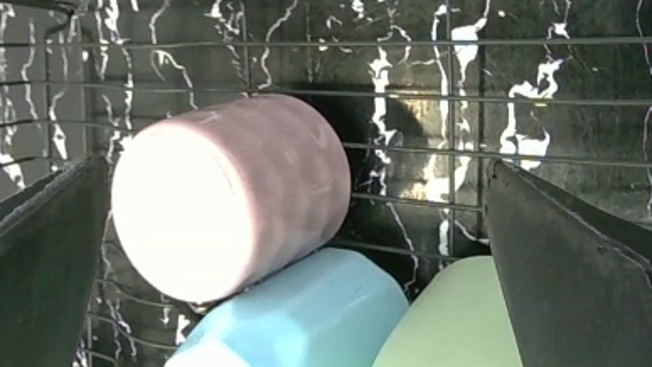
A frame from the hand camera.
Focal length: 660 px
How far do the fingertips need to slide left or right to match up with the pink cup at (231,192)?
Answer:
From here, 2.6 cm to the left.
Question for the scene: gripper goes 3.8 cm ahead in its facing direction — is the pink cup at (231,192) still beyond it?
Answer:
Yes
